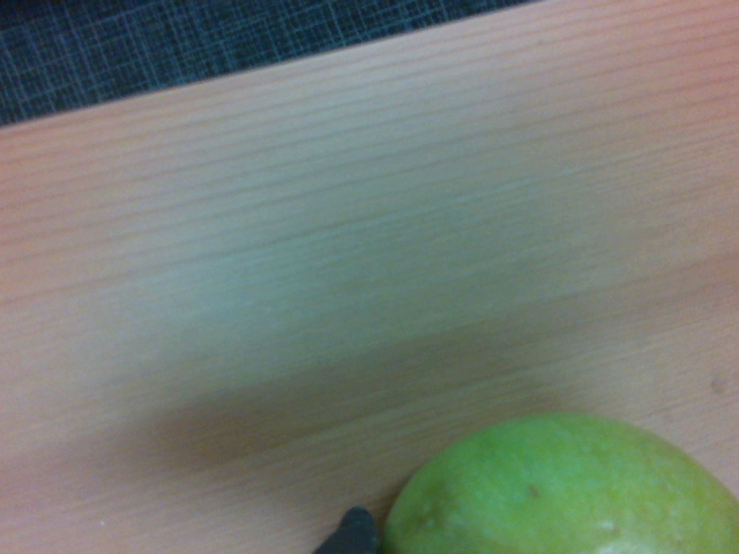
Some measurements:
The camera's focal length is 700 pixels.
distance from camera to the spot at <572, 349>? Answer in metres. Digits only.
0.162
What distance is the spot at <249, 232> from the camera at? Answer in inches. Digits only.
6.1
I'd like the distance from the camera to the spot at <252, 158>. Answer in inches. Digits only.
6.2
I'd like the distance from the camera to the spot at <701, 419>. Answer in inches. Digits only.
6.5
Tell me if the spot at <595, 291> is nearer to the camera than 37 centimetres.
yep
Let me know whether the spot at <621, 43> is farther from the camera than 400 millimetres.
nope
